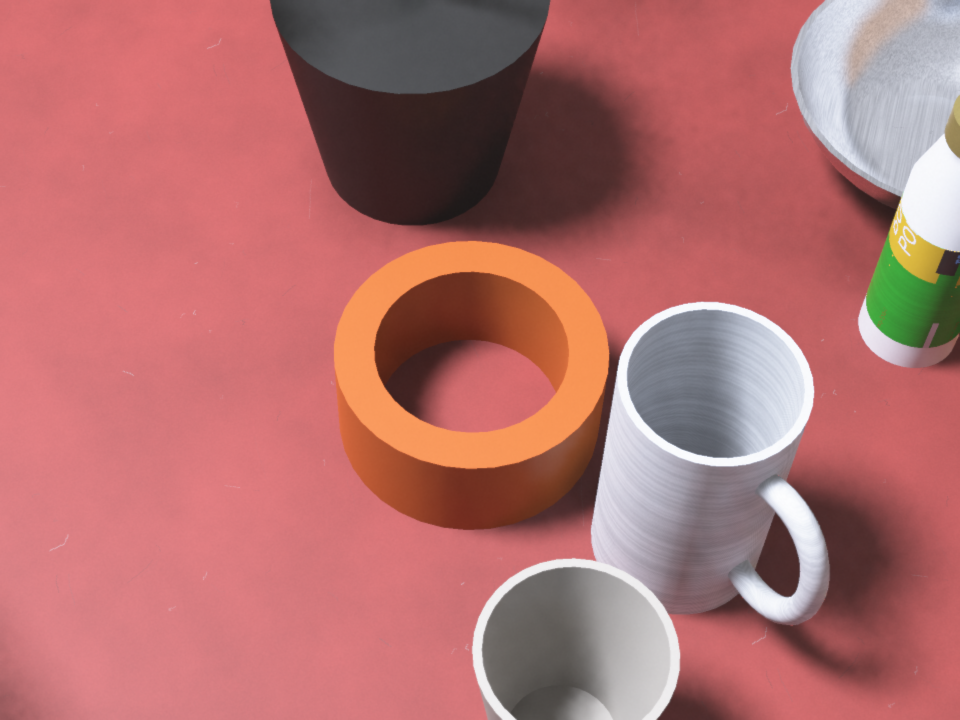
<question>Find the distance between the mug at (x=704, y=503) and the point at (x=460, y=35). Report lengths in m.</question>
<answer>0.221</answer>
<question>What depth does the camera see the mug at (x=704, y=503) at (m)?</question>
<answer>0.568</answer>
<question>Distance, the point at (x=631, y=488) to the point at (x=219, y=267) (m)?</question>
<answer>0.236</answer>
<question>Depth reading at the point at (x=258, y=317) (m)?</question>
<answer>0.714</answer>
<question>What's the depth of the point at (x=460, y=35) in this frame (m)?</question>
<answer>0.667</answer>
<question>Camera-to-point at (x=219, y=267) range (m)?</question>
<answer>0.728</answer>
